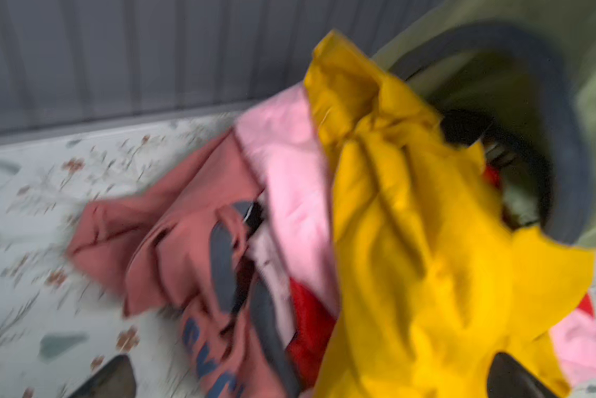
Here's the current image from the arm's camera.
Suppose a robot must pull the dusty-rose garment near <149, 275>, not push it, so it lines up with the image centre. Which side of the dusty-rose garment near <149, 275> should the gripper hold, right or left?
Right
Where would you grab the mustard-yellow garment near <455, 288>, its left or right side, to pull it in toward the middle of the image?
Left
